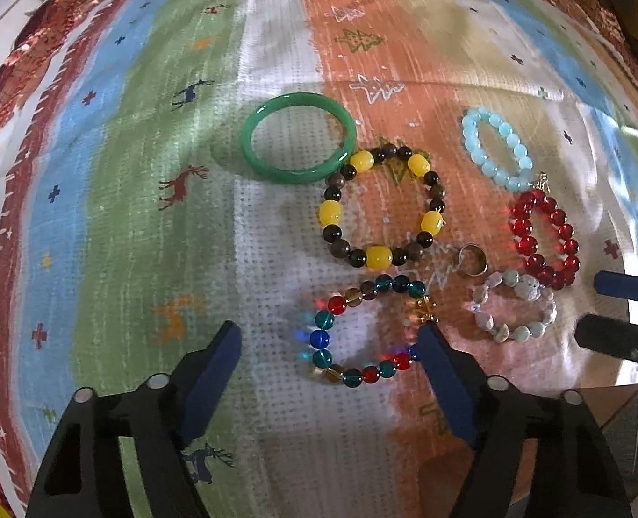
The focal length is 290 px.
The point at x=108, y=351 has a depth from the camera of 0.130 meters.
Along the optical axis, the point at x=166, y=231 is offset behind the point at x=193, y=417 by 0.086 meters.
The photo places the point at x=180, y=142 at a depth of 0.168 meters.
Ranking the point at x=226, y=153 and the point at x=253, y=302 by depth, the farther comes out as the point at x=226, y=153.
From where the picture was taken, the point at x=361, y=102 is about 0.182 meters away.
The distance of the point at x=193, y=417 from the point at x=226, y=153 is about 0.151 meters.
